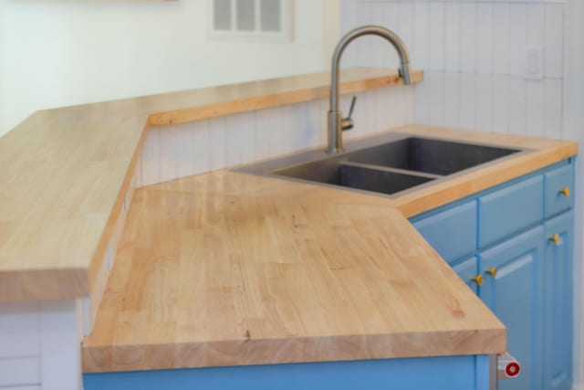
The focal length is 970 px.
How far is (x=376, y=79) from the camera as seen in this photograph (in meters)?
3.38

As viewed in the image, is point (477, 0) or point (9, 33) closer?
point (477, 0)

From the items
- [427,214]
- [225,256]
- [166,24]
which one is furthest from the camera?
[166,24]

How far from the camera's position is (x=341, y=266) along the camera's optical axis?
1.95 metres

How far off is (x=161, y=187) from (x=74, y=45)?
4.37 m

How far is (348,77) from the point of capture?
11.2ft

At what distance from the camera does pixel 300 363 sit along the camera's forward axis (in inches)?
63.5

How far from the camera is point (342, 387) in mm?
1639

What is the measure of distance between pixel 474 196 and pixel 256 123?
2.25 feet

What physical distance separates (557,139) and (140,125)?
5.09 ft

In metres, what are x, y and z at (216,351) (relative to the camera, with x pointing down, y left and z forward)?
(0.25, 0.12, 1.57)

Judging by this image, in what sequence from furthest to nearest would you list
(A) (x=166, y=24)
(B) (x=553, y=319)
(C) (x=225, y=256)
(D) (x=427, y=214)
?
(A) (x=166, y=24) → (B) (x=553, y=319) → (D) (x=427, y=214) → (C) (x=225, y=256)

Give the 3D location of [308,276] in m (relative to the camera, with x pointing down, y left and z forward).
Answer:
(0.16, -0.03, 1.88)

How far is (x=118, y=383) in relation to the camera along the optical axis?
1.59m

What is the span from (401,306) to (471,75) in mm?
1933

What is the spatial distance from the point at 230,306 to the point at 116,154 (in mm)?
508

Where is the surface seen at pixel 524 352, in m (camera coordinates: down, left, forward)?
(0.49, -0.73, 3.06)

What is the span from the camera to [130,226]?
2258 mm

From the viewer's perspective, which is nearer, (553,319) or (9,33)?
(553,319)

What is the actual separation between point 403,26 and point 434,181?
106 centimetres

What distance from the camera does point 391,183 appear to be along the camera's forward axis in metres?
2.97

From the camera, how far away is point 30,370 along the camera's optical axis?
4.81 feet

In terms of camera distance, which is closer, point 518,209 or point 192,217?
point 192,217
